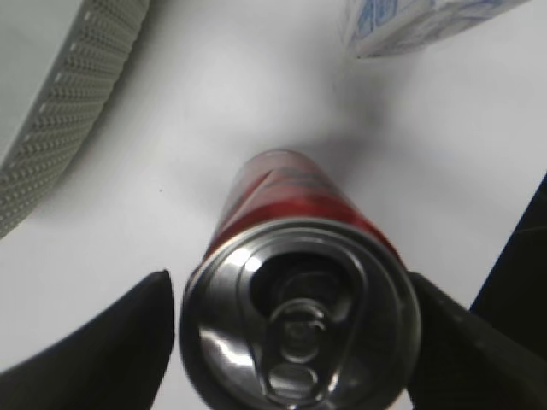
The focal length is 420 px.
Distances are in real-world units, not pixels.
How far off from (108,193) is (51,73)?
0.385ft

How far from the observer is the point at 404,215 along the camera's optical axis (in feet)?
0.793

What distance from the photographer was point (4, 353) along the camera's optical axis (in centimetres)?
25.3

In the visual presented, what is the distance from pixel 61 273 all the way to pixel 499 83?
268 mm

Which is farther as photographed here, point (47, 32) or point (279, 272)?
point (47, 32)

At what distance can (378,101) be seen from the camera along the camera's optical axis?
23.0cm

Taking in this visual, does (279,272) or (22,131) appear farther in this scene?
(22,131)

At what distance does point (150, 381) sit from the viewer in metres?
0.103

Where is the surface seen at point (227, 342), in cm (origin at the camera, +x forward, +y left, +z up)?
(9.7, 1.0, -3.5)

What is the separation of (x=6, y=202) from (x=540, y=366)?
0.166 meters

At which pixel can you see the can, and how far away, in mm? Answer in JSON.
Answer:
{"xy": [298, 307], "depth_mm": 87}

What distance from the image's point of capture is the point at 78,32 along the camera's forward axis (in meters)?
0.131

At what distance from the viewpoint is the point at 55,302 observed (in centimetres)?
24.8

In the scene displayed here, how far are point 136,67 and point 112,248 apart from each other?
10.2cm

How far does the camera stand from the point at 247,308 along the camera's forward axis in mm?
95

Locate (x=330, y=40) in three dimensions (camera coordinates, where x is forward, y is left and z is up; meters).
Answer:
(0.224, -0.030, 0.080)

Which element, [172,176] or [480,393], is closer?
[480,393]

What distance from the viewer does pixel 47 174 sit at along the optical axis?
0.174m
